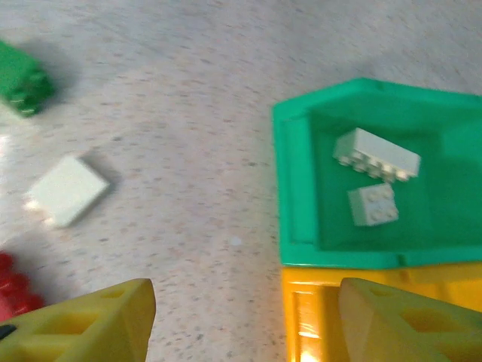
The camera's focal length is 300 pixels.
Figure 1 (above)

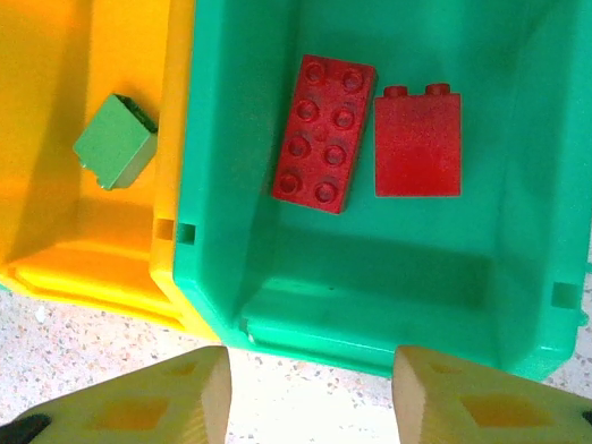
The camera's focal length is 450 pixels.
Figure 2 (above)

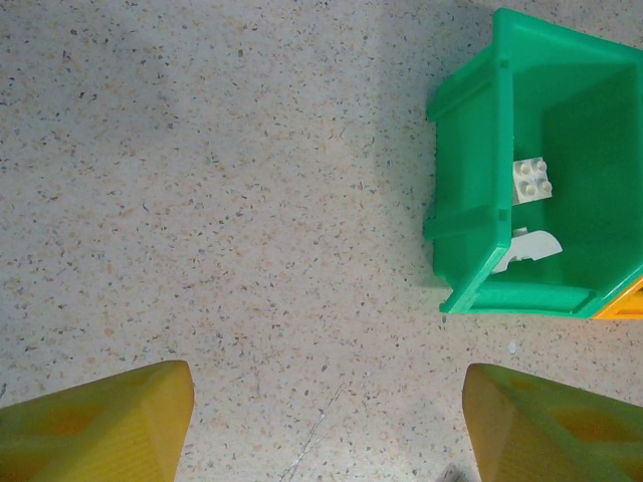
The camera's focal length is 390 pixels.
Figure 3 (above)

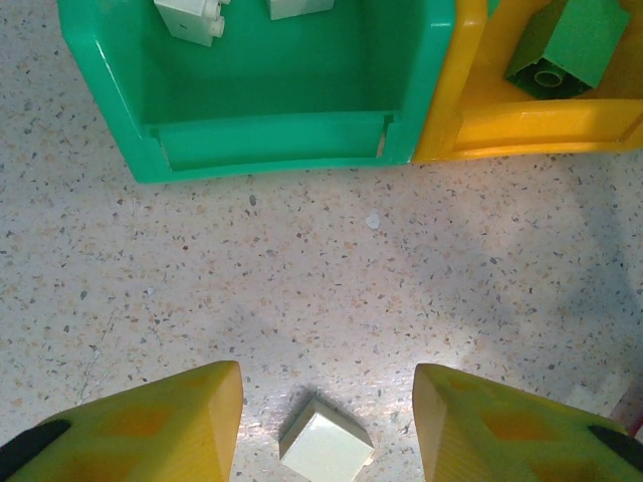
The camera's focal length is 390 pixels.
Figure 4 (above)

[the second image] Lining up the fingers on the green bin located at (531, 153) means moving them 7.4 centimetres to the right and 2.2 centimetres up.
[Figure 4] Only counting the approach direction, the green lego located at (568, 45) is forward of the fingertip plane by 13.4 centimetres.
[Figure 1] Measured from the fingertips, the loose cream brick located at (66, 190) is 15.2 centimetres away.
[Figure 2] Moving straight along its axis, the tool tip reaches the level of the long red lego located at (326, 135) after 11.4 centimetres.
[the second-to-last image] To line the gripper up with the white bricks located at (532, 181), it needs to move 15.2 centimetres to the right.
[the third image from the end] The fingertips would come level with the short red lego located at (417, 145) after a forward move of 9.2 centimetres.
